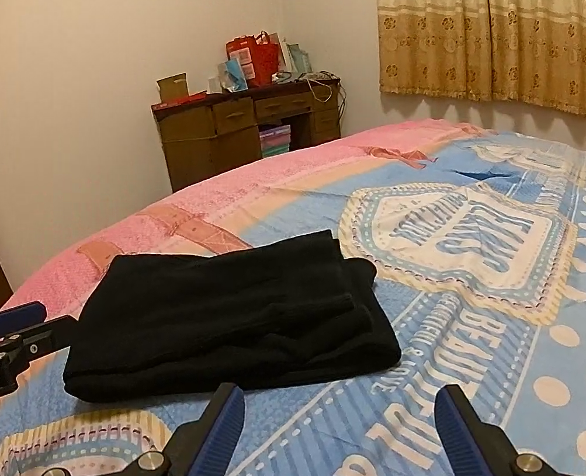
Depth estimate for the point at (430,115), please. 2.136 metres
I want the one farther from the camera, the point at (526,285) or the point at (297,160). the point at (297,160)
What distance is there between the point at (198,313) and the point at (526,285)? 0.322 metres
Need to know if the point at (147,317) is further from the camera than the point at (539,375). yes
need distance the point at (539,375) to the point at (430,115) 2.244 metres
Distance between the point at (266,84) and the point at (147,317) please 2.213 metres
When you look at this picture and think about how far things are from the camera, which would you say is nearer, the point at (266,84) or the point at (198,313)? the point at (198,313)
